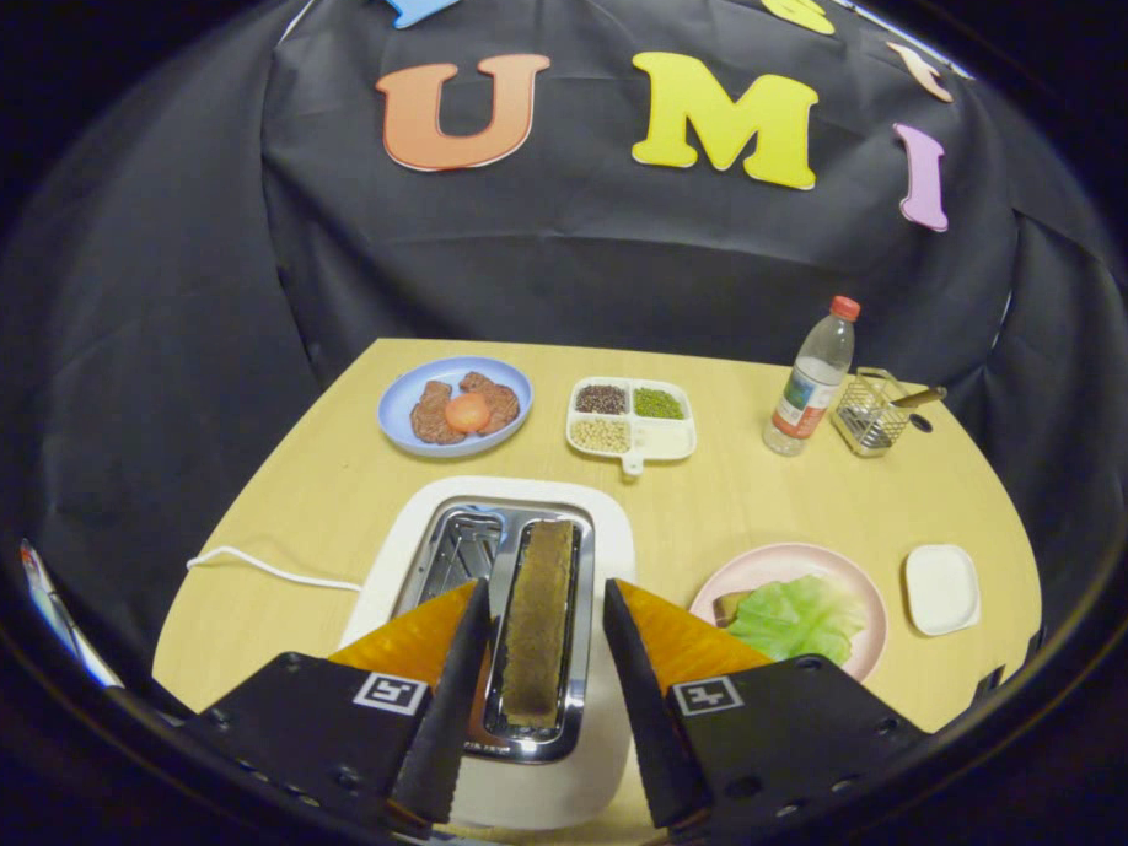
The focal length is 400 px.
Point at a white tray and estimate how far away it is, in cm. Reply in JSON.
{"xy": [660, 436], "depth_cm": 45.9}
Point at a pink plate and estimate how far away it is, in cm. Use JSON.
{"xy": [780, 561], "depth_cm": 30.4}
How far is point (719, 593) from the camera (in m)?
0.282
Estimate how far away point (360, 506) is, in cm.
35.1
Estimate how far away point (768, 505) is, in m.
0.392
